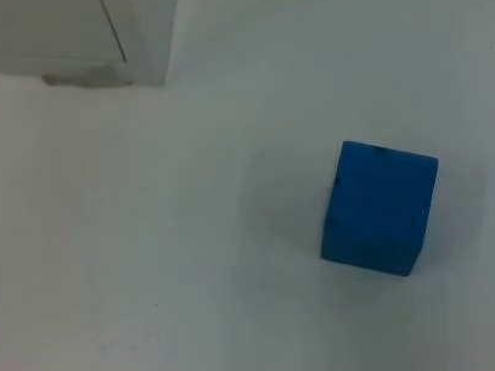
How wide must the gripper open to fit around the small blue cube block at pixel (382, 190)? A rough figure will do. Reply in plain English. In reality, the small blue cube block at pixel (382, 190) is 0.05 m wide.
